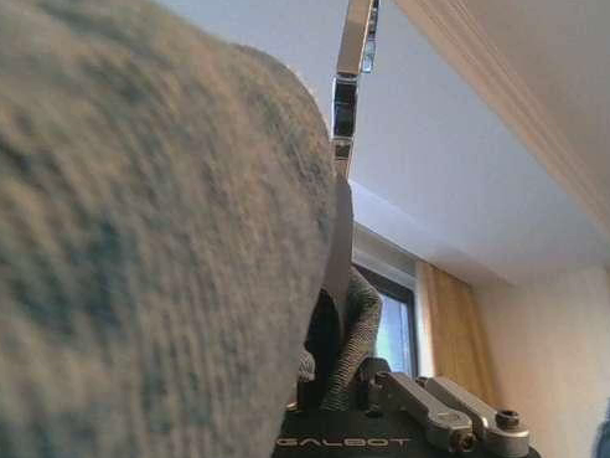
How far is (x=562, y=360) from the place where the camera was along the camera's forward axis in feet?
8.805

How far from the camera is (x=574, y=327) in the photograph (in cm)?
271.4

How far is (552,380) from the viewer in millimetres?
2676

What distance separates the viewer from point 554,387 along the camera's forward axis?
2.651m

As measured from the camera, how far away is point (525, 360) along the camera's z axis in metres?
2.817

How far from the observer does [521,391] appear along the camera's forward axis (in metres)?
2.761

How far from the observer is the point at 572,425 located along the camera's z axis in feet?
8.280
